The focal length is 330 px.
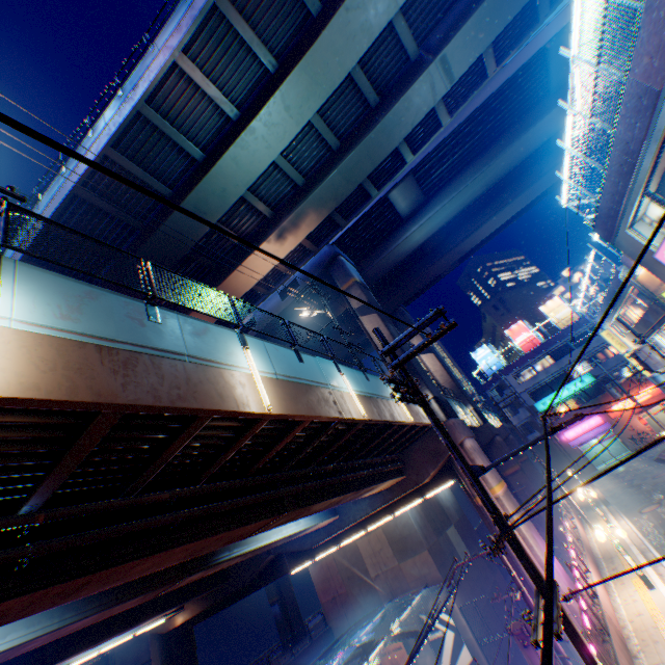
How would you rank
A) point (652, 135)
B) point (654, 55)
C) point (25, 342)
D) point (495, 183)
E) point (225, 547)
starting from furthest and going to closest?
point (495, 183), point (225, 547), point (652, 135), point (654, 55), point (25, 342)

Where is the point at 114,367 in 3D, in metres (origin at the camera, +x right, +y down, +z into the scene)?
(-3.59, 0.57, 5.49)

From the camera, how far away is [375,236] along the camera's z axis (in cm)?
2981

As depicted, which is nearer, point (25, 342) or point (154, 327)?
point (25, 342)

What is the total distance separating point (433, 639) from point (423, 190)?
35.4 meters

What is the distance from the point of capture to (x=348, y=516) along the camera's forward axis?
21469 mm

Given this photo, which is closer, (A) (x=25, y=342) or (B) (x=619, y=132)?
(A) (x=25, y=342)

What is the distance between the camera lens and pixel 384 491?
67.7 ft

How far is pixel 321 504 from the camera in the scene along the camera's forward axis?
45.0 feet

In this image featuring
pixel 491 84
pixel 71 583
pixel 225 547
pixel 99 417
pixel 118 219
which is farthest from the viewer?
pixel 491 84

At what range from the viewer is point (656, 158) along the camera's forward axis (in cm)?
1073

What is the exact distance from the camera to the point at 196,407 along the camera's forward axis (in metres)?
6.29

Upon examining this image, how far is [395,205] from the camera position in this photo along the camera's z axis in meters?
27.6

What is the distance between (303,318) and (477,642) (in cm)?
2830

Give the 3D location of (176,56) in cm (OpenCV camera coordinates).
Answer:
(-651, -1149, 1384)

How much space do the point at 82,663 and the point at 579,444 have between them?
58453 millimetres

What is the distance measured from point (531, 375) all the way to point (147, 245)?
48821 mm

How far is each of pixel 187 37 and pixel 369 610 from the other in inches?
1593

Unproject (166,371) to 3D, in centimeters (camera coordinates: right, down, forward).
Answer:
(-313, 74, 629)

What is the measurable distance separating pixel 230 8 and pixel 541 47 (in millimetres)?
21074

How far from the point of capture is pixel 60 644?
55.1ft

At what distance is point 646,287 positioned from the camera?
21344 millimetres
